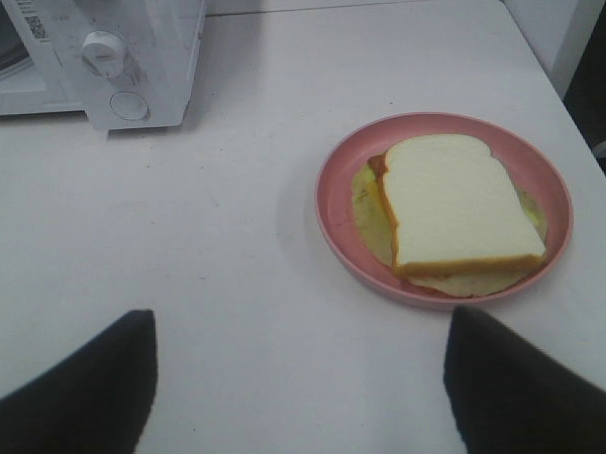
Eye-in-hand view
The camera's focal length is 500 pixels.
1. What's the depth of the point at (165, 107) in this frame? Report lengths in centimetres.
about 50.1 cm
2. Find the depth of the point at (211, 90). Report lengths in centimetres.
about 58.2 cm
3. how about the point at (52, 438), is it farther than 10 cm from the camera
no
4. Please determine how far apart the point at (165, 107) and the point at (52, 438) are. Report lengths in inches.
about 18.3 in
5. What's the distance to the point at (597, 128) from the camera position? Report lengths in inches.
about 56.4 in
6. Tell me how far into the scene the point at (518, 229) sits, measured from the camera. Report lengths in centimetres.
about 37.6 cm
